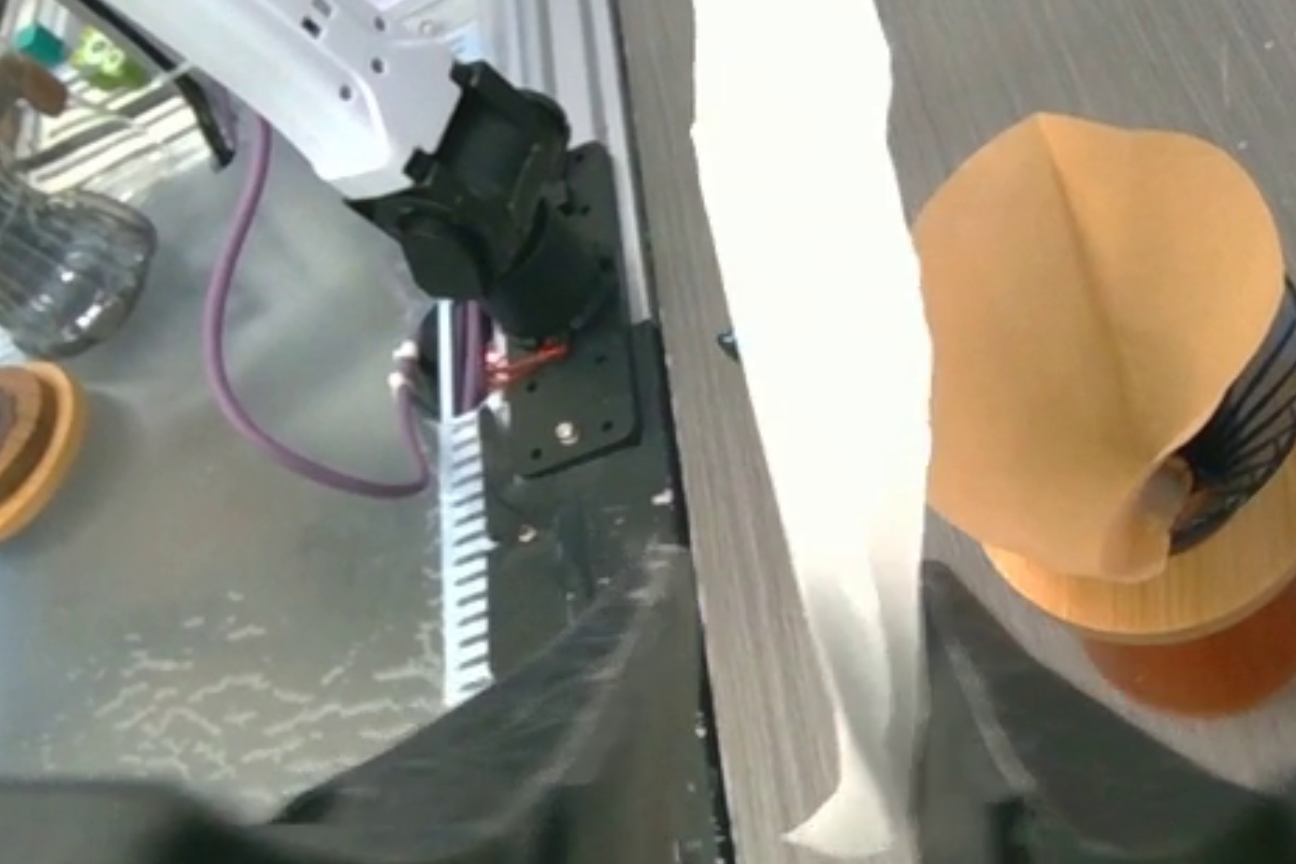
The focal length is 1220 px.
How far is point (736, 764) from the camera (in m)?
0.499
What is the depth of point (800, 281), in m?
0.123
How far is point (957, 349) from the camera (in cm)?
30.0
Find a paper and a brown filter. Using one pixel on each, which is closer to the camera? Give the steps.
Paper: at (803, 208), depth ≈ 12.1 cm
Brown filter: at (1092, 231), depth ≈ 31.0 cm
Compare the depths: 12.1 < 31.0
Closer: paper
